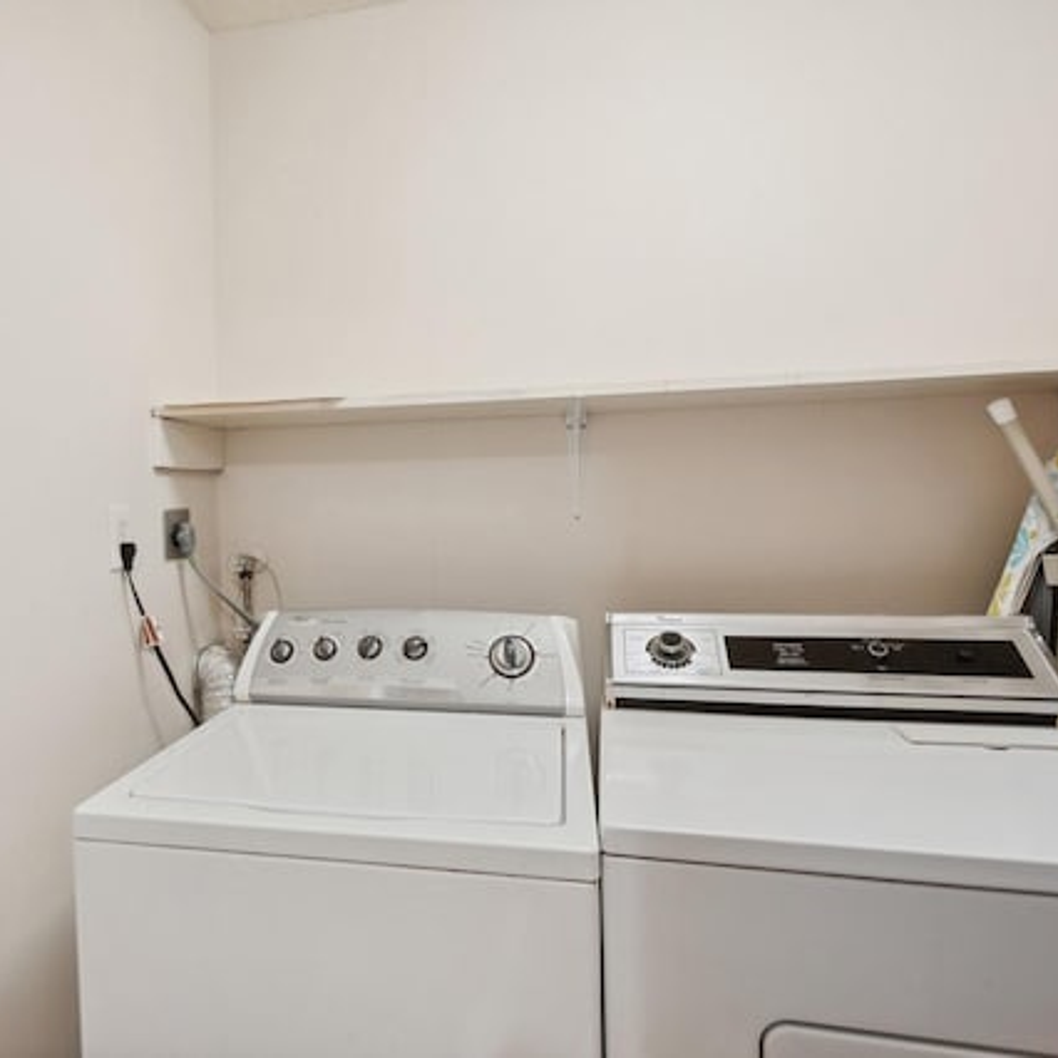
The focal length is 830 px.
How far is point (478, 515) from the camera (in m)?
1.691
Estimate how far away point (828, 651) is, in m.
1.341
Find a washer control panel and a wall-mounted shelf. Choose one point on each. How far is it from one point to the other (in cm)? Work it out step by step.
Washer control panel: at (415, 661), depth: about 143.1 cm
Wall-mounted shelf: at (569, 403), depth: about 153.1 cm
Difference in the image plane: about 54.0 cm
Depth difference = 153.1 - 143.1 = 10.0 cm
Distance = sqrt(difference in the image plane^2 + depth difference^2) = sqrt(54.0^2 + 10.0^2) = 54.9 cm
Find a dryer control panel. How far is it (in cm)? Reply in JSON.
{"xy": [830, 664], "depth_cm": 132.6}
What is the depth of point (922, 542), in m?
1.497
